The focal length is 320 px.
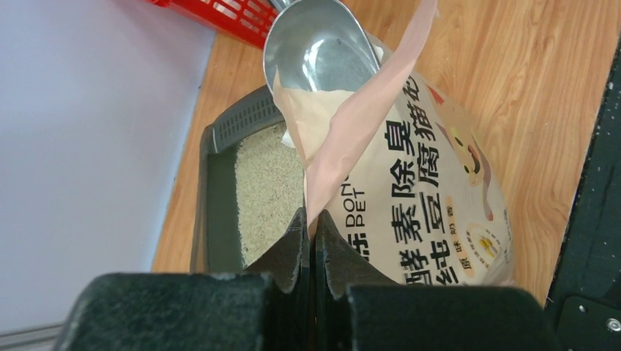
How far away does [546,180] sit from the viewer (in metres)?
0.325

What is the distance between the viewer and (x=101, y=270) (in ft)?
2.219

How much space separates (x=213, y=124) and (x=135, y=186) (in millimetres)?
285

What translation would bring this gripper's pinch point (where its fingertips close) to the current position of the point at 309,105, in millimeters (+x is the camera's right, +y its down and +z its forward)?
(-2, -56, 16)

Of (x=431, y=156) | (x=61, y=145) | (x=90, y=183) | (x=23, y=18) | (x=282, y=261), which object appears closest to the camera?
(x=282, y=261)

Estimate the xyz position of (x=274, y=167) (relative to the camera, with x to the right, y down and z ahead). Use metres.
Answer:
(-0.071, -0.020, 0.542)

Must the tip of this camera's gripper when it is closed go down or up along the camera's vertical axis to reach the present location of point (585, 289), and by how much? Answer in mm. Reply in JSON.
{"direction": "down", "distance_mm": 86}

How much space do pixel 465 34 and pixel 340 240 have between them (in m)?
0.399

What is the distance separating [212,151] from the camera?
0.542 metres

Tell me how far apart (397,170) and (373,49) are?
0.082m

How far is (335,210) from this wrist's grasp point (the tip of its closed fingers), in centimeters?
1.1

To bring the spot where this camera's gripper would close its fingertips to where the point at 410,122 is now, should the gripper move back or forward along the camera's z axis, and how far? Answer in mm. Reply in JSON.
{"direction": "forward", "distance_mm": 46}

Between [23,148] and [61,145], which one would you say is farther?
[61,145]

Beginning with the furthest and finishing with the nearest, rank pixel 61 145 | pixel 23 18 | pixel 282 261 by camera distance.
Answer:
1. pixel 61 145
2. pixel 23 18
3. pixel 282 261

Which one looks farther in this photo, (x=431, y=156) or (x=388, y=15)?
(x=388, y=15)

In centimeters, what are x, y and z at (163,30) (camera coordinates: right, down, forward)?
(-32.8, -32.0, 67.5)

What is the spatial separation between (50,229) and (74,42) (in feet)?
1.146

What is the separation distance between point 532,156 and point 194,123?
654mm

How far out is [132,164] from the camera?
0.681 metres

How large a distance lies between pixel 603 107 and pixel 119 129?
770mm

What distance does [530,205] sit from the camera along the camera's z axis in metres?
0.329

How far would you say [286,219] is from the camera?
0.509 metres

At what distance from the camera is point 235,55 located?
67.7 centimetres

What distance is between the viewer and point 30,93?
1.750ft

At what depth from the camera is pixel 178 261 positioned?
2.217 feet

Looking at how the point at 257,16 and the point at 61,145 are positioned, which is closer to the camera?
the point at 257,16

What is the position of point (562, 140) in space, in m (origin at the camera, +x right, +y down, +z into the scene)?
(0.253, -0.039, 0.322)
